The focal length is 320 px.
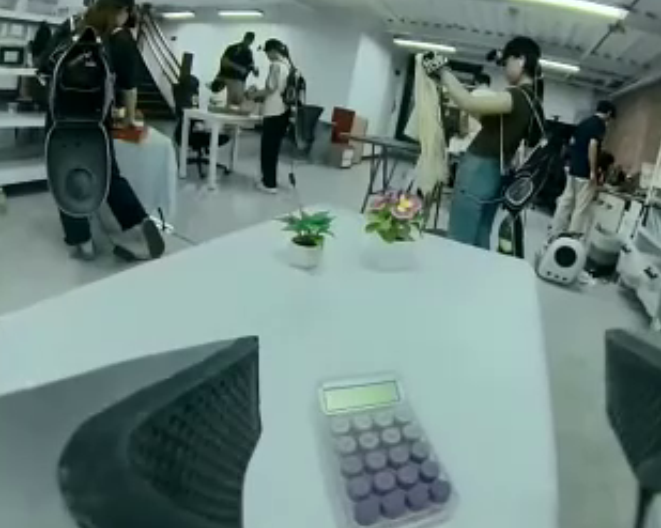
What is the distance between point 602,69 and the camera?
301.0 cm

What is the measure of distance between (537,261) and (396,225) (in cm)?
246.5

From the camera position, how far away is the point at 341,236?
76.0 cm

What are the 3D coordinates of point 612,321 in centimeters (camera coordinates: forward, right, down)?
(179.7, 195.0, 55.2)

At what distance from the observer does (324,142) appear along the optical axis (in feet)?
17.224

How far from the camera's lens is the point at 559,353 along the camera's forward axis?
5.196 ft

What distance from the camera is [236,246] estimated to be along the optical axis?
0.657 m

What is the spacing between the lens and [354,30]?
4133mm

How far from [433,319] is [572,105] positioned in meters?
5.187

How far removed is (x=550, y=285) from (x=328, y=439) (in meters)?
2.660

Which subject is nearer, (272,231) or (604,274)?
(272,231)

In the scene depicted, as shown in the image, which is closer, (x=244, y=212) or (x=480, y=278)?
(x=480, y=278)

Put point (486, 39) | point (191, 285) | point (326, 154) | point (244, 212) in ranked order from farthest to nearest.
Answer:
point (326, 154) > point (486, 39) > point (244, 212) > point (191, 285)

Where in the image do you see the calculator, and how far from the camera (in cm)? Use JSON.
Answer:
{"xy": [381, 454], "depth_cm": 28.0}

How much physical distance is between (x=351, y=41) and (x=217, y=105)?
2.278 metres

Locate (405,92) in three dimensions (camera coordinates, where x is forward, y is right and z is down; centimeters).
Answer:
(456.5, 108.3, -270.7)

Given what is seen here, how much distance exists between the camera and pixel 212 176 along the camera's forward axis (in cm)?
339.9

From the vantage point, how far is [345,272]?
618 millimetres
